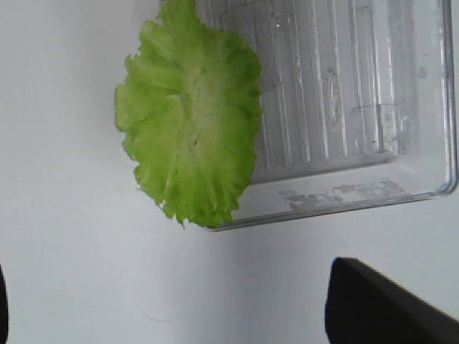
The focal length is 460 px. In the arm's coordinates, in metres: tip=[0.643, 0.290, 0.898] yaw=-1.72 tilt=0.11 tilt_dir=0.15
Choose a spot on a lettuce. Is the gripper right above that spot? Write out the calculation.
Lettuce: at (188, 112)
Spot straight below the gripper: (169, 190)
Offset right in the picture ≈ 0.008 m
Offset up in the picture ≈ 0.032 m
Picture right, in the arm's axes = (cos(yaw), sin(yaw)) = (cos(-1.72), sin(-1.72)) = (-0.149, -0.989)
Picture up, in the arm's axes = (-sin(yaw), cos(yaw)) = (0.989, -0.149)
Move = offset right × picture right + offset up × picture up = 0.008 × (-0.149, -0.989) + 0.032 × (0.989, -0.149) = (0.030, -0.013) m
Goal = tip + move = (0.643, 0.290) + (0.030, -0.013) = (0.673, 0.277) m
Distance to move = √(0.030² + (-0.013)²) = 0.033 m
Lined up (within 0.02 m)? 0.033 ≥ 0.02, so no
